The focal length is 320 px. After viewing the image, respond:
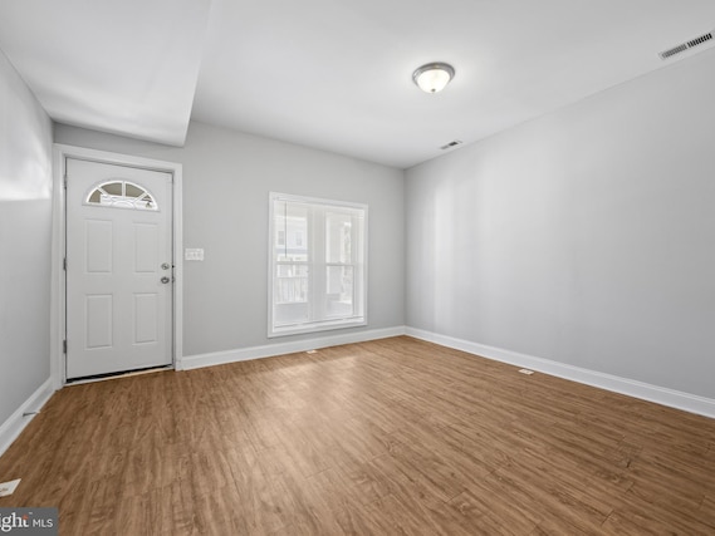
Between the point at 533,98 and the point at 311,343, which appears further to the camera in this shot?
the point at 311,343

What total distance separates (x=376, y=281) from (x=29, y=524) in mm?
4341

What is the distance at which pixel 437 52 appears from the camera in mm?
2551

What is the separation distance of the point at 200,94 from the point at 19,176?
1.61 meters

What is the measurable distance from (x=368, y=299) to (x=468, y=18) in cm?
386

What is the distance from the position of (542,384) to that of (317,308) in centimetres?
314

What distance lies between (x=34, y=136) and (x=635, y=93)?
5302 mm

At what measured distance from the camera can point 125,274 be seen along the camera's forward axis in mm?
3601

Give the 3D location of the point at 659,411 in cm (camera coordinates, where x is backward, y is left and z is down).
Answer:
(-252, -253, 120)

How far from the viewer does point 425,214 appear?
17.1 ft

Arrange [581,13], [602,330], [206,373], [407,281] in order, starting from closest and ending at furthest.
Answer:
[581,13], [602,330], [206,373], [407,281]

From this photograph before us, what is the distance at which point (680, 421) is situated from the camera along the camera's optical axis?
234cm

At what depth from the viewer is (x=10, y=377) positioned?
238 cm

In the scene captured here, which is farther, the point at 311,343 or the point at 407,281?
the point at 407,281

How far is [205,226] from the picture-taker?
396 cm

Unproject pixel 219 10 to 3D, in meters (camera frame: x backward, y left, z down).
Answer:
(-2.19, 0.92, -1.74)

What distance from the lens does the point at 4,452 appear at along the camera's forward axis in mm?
2149

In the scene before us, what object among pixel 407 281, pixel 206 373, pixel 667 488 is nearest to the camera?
pixel 667 488

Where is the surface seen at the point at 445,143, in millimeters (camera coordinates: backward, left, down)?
(-4419, -1261, -1764)

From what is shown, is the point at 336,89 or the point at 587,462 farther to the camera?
the point at 336,89

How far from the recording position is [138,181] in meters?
3.69

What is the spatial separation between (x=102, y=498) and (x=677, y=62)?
5.09 meters

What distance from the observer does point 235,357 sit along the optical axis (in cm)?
408
